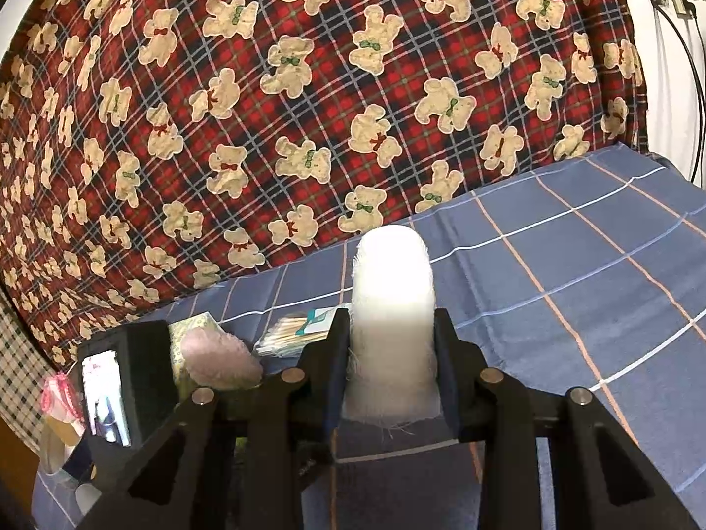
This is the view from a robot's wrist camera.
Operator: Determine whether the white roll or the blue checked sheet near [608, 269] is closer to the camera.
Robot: the white roll
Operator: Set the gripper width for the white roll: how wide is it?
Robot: approx. 1.2 inches
